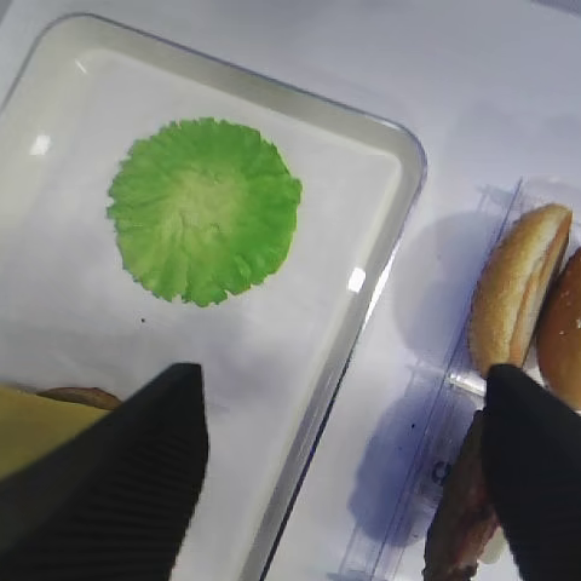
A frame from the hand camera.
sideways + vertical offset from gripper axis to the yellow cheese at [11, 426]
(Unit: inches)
left: 6.9 inches, then down: 4.8 inches

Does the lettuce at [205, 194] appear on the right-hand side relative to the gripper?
no

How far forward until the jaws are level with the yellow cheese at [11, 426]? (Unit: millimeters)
157 millimeters

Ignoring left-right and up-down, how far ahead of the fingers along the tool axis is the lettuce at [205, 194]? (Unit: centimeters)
25.3 centimeters

